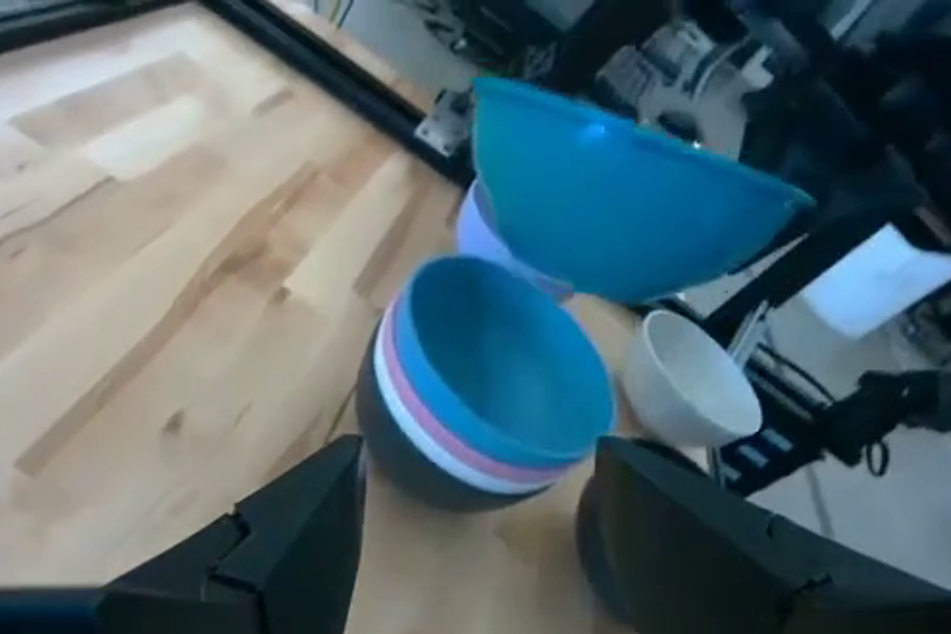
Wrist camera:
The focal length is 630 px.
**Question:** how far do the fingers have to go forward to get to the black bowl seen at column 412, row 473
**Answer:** 22.1 cm.

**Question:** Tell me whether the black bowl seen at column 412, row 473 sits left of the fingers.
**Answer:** yes

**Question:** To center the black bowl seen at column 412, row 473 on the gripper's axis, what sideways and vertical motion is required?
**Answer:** 1.8 cm left, 13.4 cm down.

